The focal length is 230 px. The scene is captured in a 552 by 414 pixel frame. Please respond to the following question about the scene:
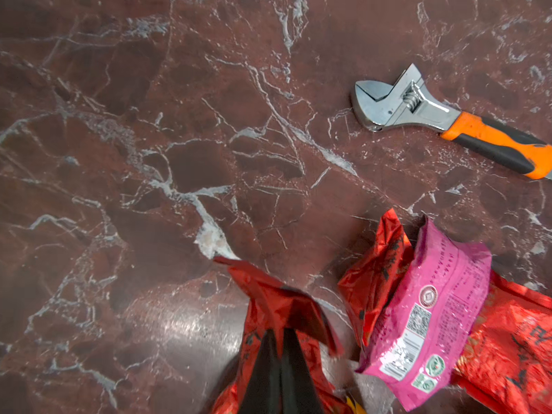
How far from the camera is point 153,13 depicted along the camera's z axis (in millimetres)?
172

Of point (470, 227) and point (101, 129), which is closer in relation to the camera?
point (101, 129)

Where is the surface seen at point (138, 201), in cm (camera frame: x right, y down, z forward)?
(-9.9, -0.4, 16.9)

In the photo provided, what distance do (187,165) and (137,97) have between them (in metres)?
0.058

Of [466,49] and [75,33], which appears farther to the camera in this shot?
[466,49]

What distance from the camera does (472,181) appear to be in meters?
0.197

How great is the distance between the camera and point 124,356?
16.6 cm

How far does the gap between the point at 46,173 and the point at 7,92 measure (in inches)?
2.29

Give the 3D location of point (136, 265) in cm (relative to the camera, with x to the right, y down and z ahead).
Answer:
(-10.0, 4.0, 16.8)

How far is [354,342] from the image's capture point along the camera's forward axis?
7.23 inches

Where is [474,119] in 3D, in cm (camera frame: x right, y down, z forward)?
(15.8, -6.5, 18.3)

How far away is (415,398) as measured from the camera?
0.167 meters

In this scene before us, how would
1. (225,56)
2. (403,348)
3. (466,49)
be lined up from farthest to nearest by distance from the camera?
(466,49), (225,56), (403,348)

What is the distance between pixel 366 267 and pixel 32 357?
9.32 inches

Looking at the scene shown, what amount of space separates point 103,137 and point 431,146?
255 millimetres

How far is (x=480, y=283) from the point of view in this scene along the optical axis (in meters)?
0.166

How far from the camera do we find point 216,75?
0.176 meters

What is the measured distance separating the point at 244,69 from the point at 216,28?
0.035 m

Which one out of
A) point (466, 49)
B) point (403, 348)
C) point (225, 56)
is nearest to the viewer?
point (403, 348)

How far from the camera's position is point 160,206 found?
17.0 centimetres

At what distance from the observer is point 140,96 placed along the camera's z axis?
0.558ft

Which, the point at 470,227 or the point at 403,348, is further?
the point at 470,227

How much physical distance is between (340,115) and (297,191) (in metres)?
0.067
